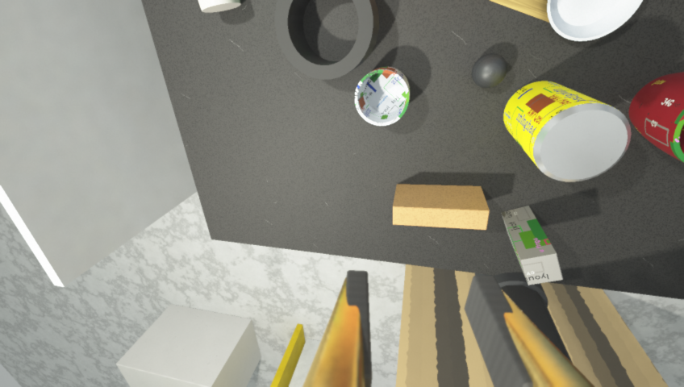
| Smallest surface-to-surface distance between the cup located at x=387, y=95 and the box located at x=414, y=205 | 3.8 in |
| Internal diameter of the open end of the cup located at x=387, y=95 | 2.1 in |
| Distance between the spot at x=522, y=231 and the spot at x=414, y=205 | 5.1 in |
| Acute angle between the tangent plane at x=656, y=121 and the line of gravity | 2° |
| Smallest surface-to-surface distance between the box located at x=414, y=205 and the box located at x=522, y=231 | 1.3 in |
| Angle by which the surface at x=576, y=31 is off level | 52° |
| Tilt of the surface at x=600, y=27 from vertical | 37° |
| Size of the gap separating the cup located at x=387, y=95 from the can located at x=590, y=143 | 4.2 in |
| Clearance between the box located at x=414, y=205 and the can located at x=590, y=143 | 2.9 in |
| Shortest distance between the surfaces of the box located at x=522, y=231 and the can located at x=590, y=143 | 3.6 in |
